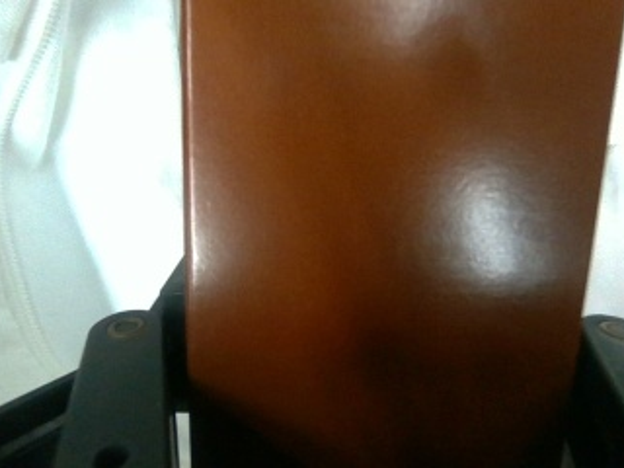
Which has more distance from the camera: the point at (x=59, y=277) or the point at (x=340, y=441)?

the point at (x=59, y=277)

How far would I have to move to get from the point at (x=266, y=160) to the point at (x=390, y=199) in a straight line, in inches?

0.8 inches

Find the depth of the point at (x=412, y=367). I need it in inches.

2.7 inches

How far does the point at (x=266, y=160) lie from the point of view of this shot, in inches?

2.5 inches

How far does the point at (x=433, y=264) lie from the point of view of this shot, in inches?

2.6 inches

